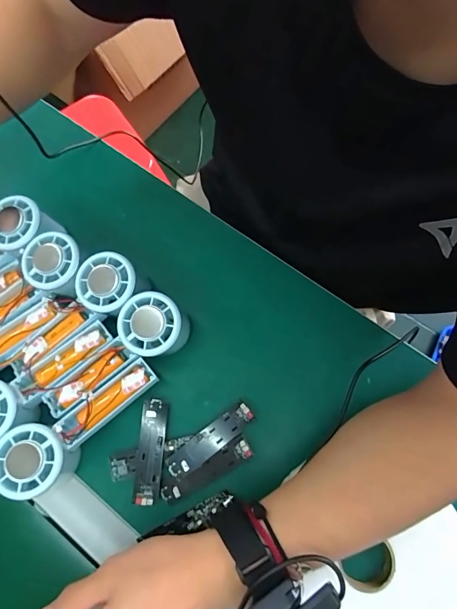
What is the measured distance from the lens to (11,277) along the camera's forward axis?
38.6 centimetres

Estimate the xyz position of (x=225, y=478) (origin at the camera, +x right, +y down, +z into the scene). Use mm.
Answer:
(-3, 163, 345)

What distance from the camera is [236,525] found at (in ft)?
1.06

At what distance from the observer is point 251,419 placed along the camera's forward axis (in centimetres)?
35.4

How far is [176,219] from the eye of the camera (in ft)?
1.38

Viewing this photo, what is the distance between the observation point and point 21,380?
34.6 centimetres

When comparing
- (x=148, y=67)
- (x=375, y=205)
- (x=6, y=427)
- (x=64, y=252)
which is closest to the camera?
(x=375, y=205)

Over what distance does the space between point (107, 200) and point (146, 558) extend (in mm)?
361

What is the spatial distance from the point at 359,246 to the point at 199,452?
0.774 feet

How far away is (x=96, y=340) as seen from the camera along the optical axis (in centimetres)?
36.2

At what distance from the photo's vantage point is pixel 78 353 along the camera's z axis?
35.7 cm

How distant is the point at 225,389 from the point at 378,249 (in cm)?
19.3

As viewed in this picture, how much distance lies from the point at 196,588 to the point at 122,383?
0.561 feet

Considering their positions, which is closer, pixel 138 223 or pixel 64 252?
pixel 64 252

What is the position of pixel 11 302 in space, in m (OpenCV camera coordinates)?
(-0.217, -0.002, 0.369)

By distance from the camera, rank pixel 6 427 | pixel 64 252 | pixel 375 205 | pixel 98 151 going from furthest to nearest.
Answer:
1. pixel 98 151
2. pixel 64 252
3. pixel 6 427
4. pixel 375 205

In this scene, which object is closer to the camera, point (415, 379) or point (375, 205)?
point (375, 205)

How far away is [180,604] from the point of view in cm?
25.0

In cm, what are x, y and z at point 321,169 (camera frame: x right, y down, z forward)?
(7.1, -10.3, 28.1)

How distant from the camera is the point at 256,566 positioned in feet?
0.85

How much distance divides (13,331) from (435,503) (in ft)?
1.30

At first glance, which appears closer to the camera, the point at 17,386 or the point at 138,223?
the point at 17,386

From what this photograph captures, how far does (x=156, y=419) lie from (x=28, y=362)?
135 mm
